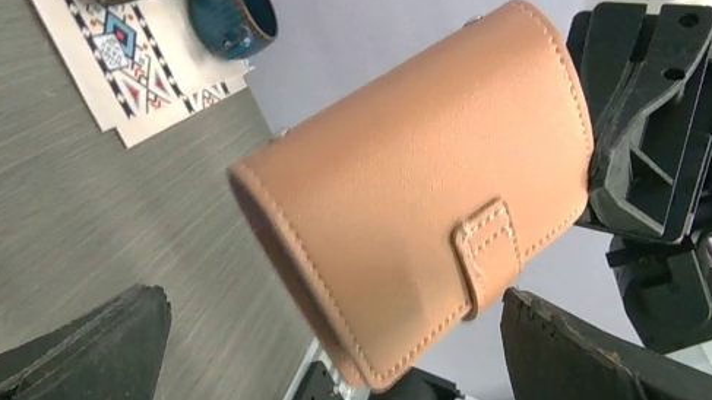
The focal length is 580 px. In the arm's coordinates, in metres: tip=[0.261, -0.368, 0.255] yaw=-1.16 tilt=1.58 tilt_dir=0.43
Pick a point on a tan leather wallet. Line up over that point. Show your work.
Tan leather wallet: at (398, 210)
Where the gripper would land: (333, 299)
Error right in the image ≈ -0.007 m, ignoring height (the point only appears right of the landing spot because of the viewpoint)
Error up in the image ≈ 0.015 m
Image right, in the arm's axes = (cos(yaw), sin(yaw)) = (cos(-1.16), sin(-1.16)) = (0.399, -0.917)
Image up, in the arm's axes = (-sin(yaw), cos(yaw)) = (0.917, 0.399)
Move = error right * image right + error up * image up = -0.007 * (0.399, -0.917) + 0.015 * (0.917, 0.399) = (0.011, 0.012) m
New position = tip + move = (0.261, -0.368) + (0.011, 0.012) = (0.272, -0.356) m
Length of the move = sqrt(0.011^2 + 0.012^2) = 0.016 m
Lined up already (within 0.02 m)? 0.016 < 0.02, so yes
